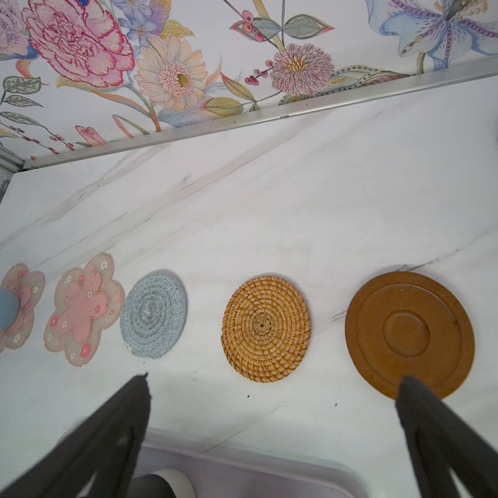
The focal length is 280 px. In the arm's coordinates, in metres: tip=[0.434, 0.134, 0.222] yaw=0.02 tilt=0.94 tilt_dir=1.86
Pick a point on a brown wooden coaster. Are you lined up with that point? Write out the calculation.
Brown wooden coaster: pixel (408, 322)
Going straight down, the gripper lands at: (346, 383)
Offset right in the picture ≈ 0.062 m
Offset up in the picture ≈ 0.049 m
Picture right, in the arm's axes = (cos(yaw), sin(yaw)) = (cos(0.02), sin(0.02)) = (1.000, 0.020)
Picture up, in the arm's axes = (-sin(yaw), cos(yaw)) = (-0.020, 1.000)
Move = offset right × picture right + offset up × picture up = 0.062 × (1.000, 0.020) + 0.049 × (-0.020, 1.000) = (0.061, 0.050) m
Goal = tip + move = (0.434, 0.134) + (0.061, 0.050) = (0.495, 0.184) m
Distance to move = √(0.061² + 0.050²) = 0.079 m
Lined up (within 0.02 m)? 0.079 ≥ 0.02, so no
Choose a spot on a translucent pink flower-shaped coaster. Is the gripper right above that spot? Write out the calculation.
Translucent pink flower-shaped coaster: pixel (89, 296)
Going straight down, the gripper lands at: (346, 383)
Offset right in the picture ≈ -0.376 m
Offset up in the picture ≈ 0.106 m
Picture right, in the arm's axes = (cos(yaw), sin(yaw)) = (cos(0.02), sin(0.02)) = (1.000, 0.020)
Picture up, in the arm's axes = (-sin(yaw), cos(yaw)) = (-0.020, 1.000)
Move = offset right × picture right + offset up × picture up = -0.376 × (1.000, 0.020) + 0.106 × (-0.020, 1.000) = (-0.378, 0.098) m
Goal = tip + move = (0.434, 0.134) + (-0.378, 0.098) = (0.056, 0.232) m
Distance to move = √((-0.378)² + 0.098²) = 0.390 m
Lined up (within 0.02 m)? 0.390 ≥ 0.02, so no
